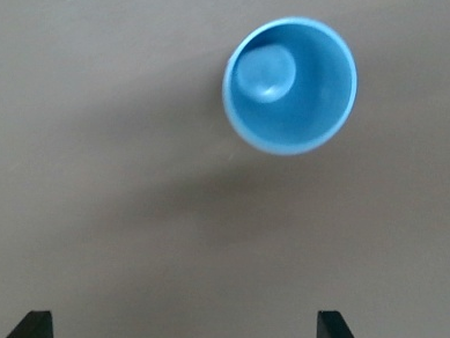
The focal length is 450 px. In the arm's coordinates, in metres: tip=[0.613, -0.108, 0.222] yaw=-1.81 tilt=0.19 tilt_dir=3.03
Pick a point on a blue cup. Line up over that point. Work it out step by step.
Blue cup: at (292, 75)
Spot straight below the gripper: (195, 150)
Gap right in the image ≈ 0.082 m
Gap up in the image ≈ 0.062 m
Image right, in the arm's axes = (cos(yaw), sin(yaw)) = (cos(-1.81), sin(-1.81)) = (-0.237, -0.972)
Image up, in the arm's axes = (-sin(yaw), cos(yaw)) = (0.972, -0.237)
Move = gap right * image right + gap up * image up = 0.082 * (-0.237, -0.972) + 0.062 * (0.972, -0.237) = (0.041, -0.094) m
Target = tip + move = (0.613, -0.108) + (0.041, -0.094) = (0.654, -0.202) m
Distance to move = sqrt(0.041^2 + (-0.094)^2) = 0.103 m
Lined up before moving (within 0.02 m)? 0.103 >= 0.02, so no
